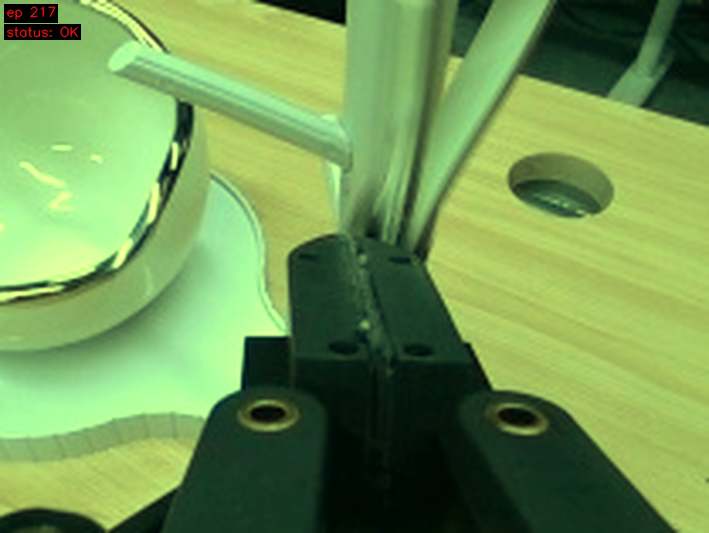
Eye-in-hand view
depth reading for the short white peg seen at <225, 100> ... 14.2 centimeters
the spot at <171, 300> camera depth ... 28.9 centimeters
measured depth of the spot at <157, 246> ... 23.7 centimeters
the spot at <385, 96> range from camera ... 11.9 centimeters
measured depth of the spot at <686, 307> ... 31.5 centimeters
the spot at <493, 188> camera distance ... 36.4 centimeters
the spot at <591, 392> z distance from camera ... 28.3 centimeters
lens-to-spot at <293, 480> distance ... 6.5 centimeters
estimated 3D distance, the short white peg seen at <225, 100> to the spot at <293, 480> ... 9.5 centimeters
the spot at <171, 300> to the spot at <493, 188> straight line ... 16.6 centimeters
